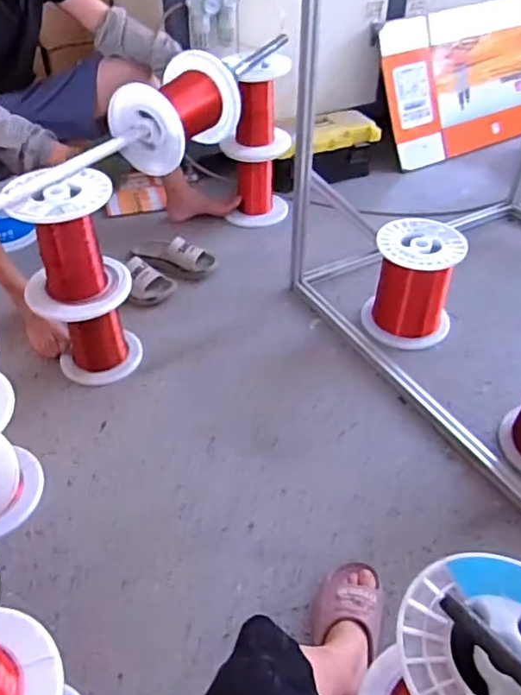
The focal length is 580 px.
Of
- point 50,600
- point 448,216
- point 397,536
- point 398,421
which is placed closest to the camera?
point 50,600

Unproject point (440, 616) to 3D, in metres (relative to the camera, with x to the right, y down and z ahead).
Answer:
(0.152, 0.230, 0.504)

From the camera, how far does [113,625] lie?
909 mm

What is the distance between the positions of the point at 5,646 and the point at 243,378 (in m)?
0.742

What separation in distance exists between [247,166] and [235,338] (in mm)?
606

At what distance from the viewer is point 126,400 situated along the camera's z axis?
124.3 cm

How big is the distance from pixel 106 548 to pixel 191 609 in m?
0.190

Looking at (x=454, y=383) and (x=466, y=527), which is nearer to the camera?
(x=466, y=527)

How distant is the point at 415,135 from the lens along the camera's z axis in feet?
6.510

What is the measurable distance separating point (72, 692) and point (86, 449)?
1.445 feet

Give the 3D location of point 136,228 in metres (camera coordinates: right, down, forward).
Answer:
(-0.367, -0.349, 1.675)

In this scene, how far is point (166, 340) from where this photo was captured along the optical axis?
4.431ft

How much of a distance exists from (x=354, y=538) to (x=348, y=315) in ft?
1.937

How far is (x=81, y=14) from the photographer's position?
1400mm

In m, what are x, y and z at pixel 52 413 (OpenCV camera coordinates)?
(-0.439, 0.139, 1.196)

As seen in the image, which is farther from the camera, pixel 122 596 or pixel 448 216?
pixel 448 216

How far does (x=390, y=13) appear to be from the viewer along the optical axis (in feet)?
6.248

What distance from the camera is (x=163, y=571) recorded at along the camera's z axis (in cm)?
97.7

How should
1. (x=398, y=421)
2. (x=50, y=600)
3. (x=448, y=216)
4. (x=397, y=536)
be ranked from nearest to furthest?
(x=50, y=600) < (x=397, y=536) < (x=398, y=421) < (x=448, y=216)

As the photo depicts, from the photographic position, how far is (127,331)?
4.381ft

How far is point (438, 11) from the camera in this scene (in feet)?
6.364

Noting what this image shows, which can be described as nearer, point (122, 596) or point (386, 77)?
point (122, 596)

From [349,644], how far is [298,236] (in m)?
0.931
